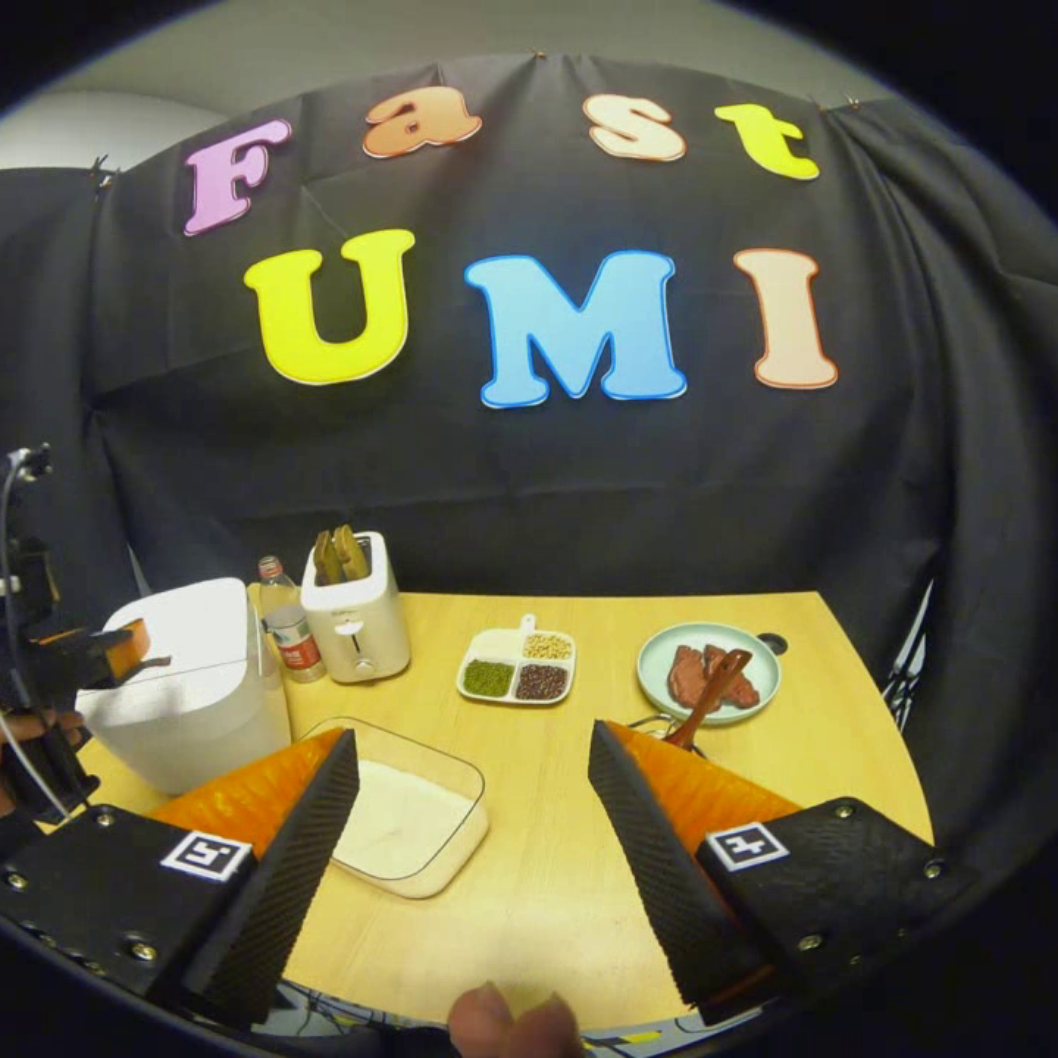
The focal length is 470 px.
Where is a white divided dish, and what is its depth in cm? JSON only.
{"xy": [498, 644], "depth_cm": 67.1}
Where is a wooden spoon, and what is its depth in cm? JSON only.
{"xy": [733, 659], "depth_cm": 34.4}
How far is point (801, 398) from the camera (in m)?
0.620
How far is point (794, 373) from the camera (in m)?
0.605
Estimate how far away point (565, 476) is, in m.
0.766
